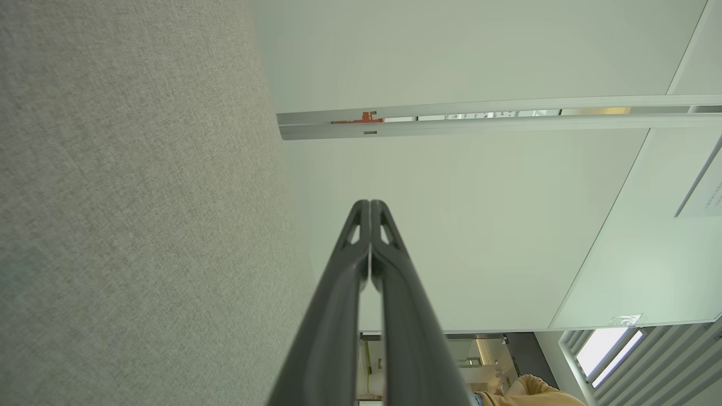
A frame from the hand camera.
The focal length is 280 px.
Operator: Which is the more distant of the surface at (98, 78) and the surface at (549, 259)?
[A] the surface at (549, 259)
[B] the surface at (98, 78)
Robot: A
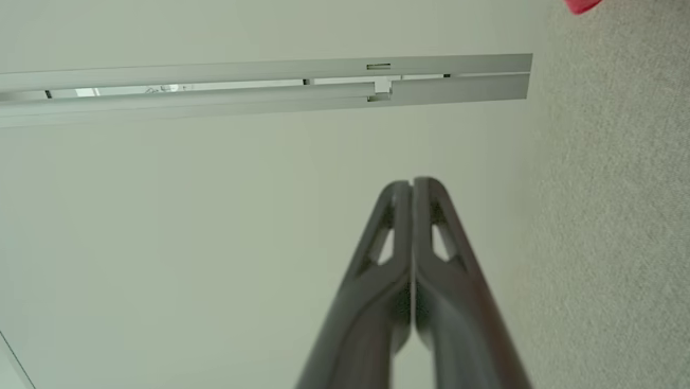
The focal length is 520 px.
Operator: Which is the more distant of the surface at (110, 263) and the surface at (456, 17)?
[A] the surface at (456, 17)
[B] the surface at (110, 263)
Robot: B
